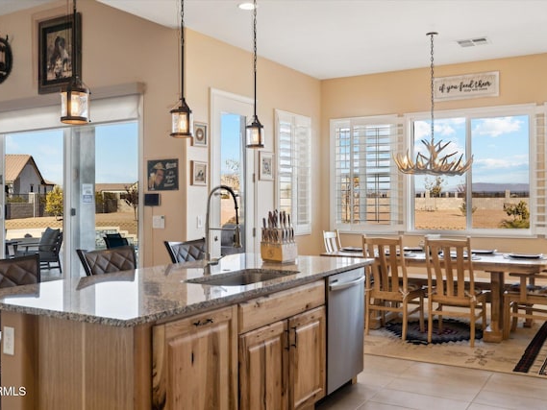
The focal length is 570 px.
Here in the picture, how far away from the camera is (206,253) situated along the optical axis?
3782 millimetres

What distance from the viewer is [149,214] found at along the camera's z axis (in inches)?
232

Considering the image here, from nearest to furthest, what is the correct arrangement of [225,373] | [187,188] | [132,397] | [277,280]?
1. [132,397]
2. [225,373]
3. [277,280]
4. [187,188]

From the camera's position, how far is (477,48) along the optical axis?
6.63 meters

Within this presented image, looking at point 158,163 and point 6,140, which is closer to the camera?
point 158,163

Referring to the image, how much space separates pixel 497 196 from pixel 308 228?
2478mm

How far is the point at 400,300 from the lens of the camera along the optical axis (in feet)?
18.2

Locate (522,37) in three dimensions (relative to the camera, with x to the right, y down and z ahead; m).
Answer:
(2.67, -1.80, 6.20)

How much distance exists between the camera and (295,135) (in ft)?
25.1

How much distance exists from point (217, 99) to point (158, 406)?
13.8ft

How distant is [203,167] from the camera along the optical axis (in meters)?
5.85

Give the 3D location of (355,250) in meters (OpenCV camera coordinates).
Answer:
(0.91, 0.50, 6.39)

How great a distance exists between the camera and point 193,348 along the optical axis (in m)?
2.54

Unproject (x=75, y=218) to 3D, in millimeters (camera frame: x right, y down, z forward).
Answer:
(-2276, 155, 6558)

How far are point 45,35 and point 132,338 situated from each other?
17.4 ft

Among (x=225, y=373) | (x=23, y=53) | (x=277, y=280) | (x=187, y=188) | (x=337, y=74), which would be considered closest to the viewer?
(x=225, y=373)

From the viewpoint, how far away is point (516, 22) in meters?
5.66

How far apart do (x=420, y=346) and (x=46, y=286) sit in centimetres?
354

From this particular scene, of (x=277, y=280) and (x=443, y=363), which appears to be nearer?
(x=277, y=280)

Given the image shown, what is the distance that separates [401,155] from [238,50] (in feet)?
8.94

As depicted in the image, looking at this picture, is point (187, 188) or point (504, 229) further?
point (504, 229)

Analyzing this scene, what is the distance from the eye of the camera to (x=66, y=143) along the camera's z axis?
6.58 meters

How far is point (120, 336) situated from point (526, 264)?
4102 mm
